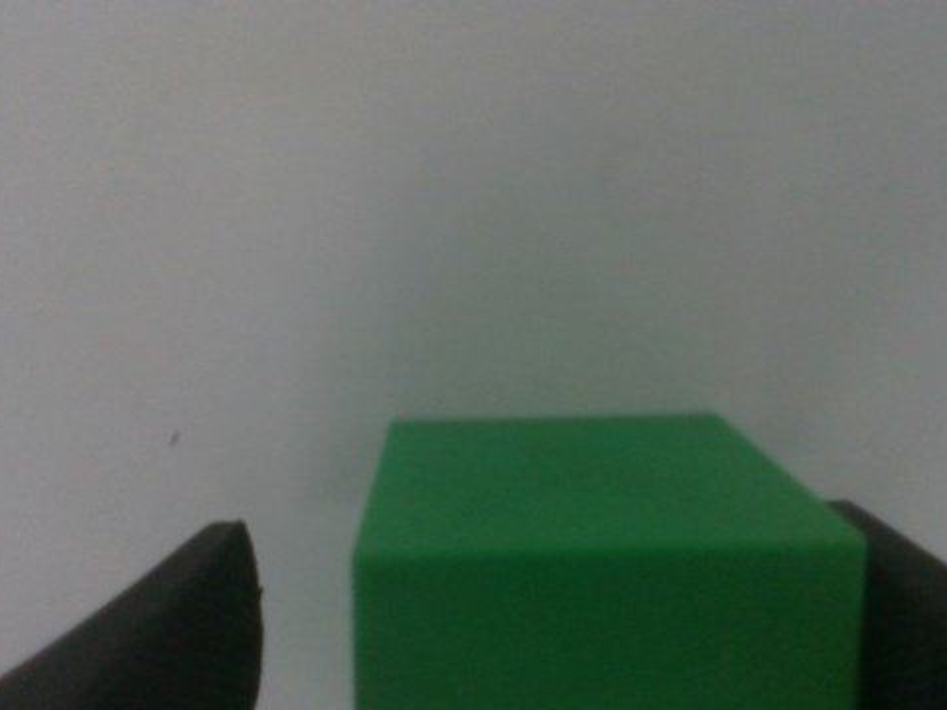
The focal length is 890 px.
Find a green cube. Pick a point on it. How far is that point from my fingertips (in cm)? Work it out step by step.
Where the fingertips would meet: pixel (546, 574), depth ≈ 11.9 cm
Green cube: pixel (602, 565), depth ≈ 9.9 cm
Ahead = object depth − fingertip depth = 9.9 − 11.9 = -2.0 cm
Right of the fingertips ≈ 0.6 cm
Down from the fingertips ≈ -0.6 cm
Straight-line distance = √(ahead² + right² + down²) = √((-2.0)² + 0.6² + (-0.6)²) = 2.2 cm
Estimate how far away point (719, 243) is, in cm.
14.3
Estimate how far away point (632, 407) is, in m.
0.14
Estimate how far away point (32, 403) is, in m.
0.14
